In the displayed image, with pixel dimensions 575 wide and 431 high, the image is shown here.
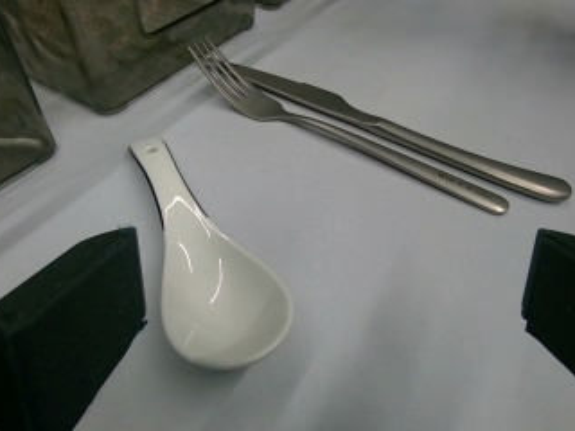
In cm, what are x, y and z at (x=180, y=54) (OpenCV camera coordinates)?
(-6.6, -9.9, 24.2)

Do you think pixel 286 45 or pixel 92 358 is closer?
pixel 92 358

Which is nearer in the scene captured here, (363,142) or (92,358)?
(92,358)

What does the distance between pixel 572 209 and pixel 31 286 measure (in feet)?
0.774

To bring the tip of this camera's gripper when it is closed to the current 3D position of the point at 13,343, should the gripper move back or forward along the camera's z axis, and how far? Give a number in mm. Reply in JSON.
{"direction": "back", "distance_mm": 61}

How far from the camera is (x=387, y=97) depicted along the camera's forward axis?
0.257 m

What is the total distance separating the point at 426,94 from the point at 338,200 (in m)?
0.125

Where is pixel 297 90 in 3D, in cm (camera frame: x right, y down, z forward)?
(0.6, -7.8, 24.5)

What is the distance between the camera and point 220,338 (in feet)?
0.471

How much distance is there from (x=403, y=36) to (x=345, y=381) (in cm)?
28.6

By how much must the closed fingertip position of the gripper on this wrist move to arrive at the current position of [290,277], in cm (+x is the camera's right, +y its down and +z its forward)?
(-1.2, 1.8, 5.0)

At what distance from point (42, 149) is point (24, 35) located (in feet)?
0.223

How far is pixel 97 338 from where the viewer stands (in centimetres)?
7.0

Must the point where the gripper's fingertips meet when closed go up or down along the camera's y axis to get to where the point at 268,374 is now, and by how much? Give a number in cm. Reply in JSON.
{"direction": "down", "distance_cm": 4.8}

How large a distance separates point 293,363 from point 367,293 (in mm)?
43

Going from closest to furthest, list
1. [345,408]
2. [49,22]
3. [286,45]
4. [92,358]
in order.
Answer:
[92,358] → [345,408] → [49,22] → [286,45]

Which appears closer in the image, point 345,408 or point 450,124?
point 345,408

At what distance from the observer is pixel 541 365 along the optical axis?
0.477 feet

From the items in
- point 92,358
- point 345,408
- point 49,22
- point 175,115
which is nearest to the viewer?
point 92,358

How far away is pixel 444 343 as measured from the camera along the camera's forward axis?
0.148 metres

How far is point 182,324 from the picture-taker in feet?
0.452

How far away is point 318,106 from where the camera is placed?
0.775ft

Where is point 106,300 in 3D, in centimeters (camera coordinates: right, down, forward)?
(-3.3, 1.6, 7.2)

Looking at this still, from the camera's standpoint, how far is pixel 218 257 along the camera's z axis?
0.159m

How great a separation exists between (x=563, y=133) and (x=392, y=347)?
0.646ft

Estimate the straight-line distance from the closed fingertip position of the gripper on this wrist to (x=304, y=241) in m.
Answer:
0.063

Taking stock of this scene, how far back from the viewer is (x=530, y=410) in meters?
0.134
